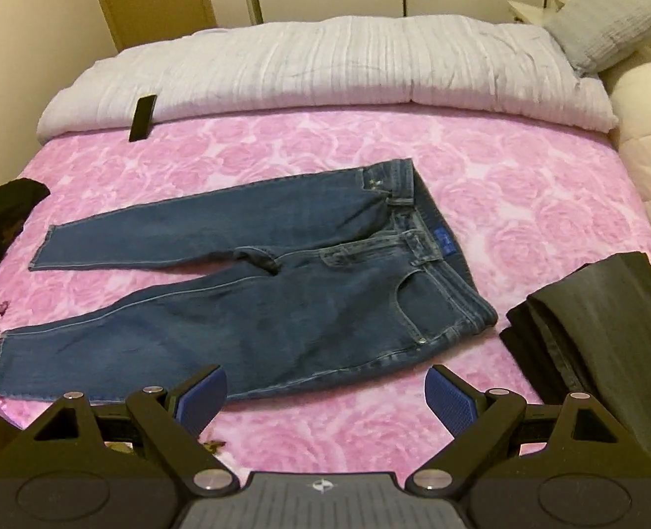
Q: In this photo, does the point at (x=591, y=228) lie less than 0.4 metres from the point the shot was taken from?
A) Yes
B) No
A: B
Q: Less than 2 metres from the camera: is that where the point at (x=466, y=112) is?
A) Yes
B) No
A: A
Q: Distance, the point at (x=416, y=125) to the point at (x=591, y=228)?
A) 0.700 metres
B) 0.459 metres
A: B
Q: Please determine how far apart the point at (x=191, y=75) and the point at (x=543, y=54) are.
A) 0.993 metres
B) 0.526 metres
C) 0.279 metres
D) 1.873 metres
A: A
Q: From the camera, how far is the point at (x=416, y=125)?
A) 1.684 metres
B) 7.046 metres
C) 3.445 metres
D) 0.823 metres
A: D
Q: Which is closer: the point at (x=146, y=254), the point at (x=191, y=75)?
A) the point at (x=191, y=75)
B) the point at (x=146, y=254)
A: B
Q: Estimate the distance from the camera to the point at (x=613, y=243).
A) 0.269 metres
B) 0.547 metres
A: B
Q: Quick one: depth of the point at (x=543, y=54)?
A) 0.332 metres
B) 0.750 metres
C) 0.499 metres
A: B
